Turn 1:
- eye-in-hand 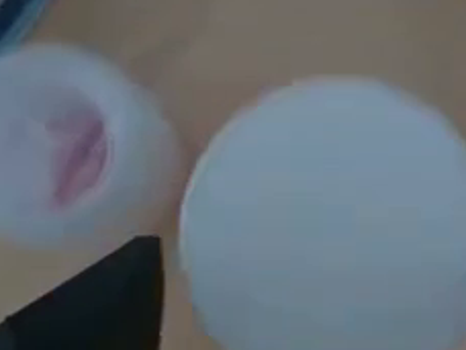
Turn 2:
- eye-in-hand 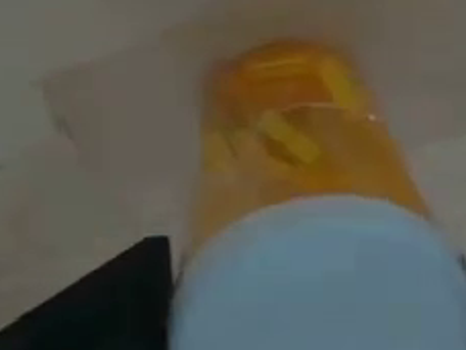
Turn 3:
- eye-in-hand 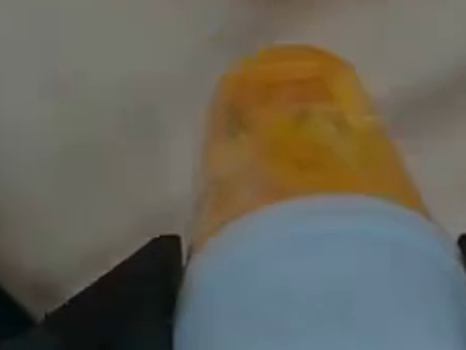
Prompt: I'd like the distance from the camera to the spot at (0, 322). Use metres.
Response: 0.248m

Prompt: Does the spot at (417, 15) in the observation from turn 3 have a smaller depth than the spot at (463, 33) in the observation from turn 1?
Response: no

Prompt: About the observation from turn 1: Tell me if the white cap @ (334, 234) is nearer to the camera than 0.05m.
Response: no

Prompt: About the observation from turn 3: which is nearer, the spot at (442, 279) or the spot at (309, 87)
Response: the spot at (442, 279)

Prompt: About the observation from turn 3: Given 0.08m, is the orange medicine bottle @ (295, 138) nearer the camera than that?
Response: no

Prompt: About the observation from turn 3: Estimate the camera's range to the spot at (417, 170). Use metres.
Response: 0.226m

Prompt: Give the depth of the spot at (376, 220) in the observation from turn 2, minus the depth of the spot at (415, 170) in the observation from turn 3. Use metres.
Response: -0.149m

